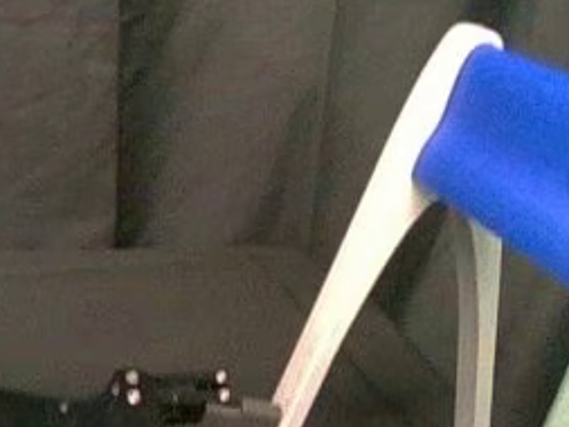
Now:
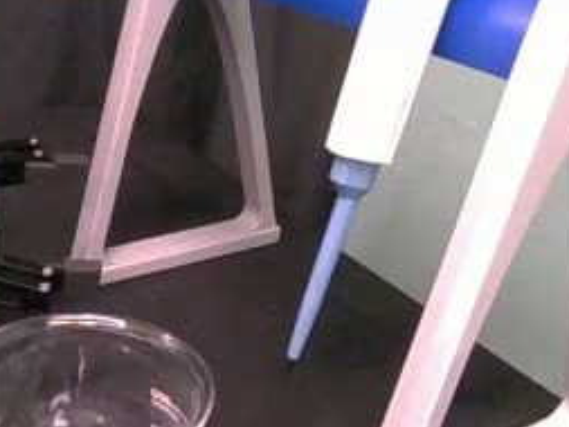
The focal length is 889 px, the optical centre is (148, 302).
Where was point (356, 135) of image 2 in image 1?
out of view
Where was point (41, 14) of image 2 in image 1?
[252, 149]
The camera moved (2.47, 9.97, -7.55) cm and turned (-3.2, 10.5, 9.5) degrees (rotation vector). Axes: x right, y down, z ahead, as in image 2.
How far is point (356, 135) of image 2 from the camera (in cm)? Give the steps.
In image 1: out of view, so can't triangulate
Depth by eye ≈ 35.9 cm
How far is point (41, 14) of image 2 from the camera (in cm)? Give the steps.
In image 1: (252, 149)
Lens distortion: small
Without the rotation = (252, 149) rotated by (3.2, -10.5, -9.5) degrees = (58, 96)
Shift in y = 96 - 14 = 82 px
Pixels from centre = 96 - 302 = -206 px
Depth = (focal length · move down - pixels from centre · move ahead) / shift = (889 · 9.97 - (-206) · (-7.55)) / 82 = (8863.33 - 1555.3) / 82 = 7308.03 / 82 = 89.1 cm
